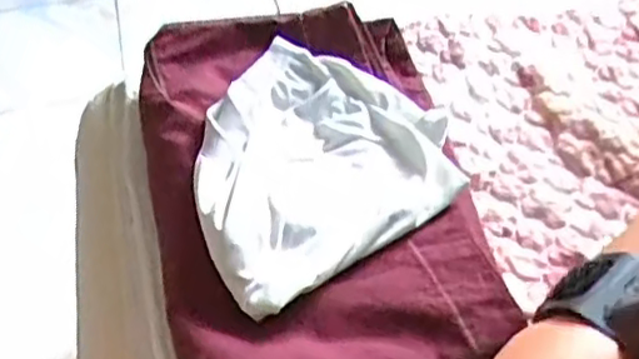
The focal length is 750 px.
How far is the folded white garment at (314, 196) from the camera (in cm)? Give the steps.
Endpoints: (211, 258), (445, 113)
True span ≈ 18.1 cm
Apparent span = √((445 - 211)² + (258 - 113)²) = 275 px
Distance = focal length · true span / apparent span = 750 · 18.1 / 275 = 49.4 cm
